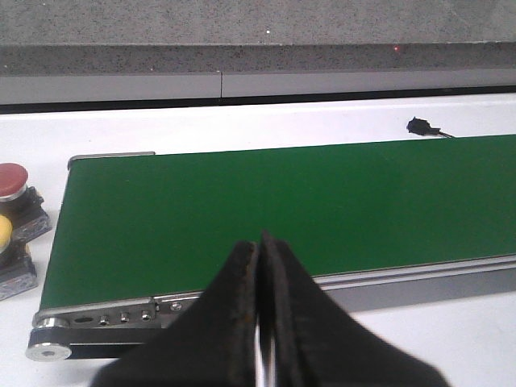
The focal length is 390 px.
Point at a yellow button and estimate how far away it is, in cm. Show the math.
Location: (4, 232)
Edges: (6, 218), (6, 244)
Span in the image = 244 − 218 = 26 px
True span ≈ 2.2 cm
Depth = focal length × true span ÷ span in the image = 390 × 2.2 ÷ 26 = 33.0 cm
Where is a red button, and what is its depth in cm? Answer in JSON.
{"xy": [12, 181], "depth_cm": 34.4}
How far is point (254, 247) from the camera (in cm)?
11.1
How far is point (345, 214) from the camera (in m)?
0.353
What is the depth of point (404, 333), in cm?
35.1
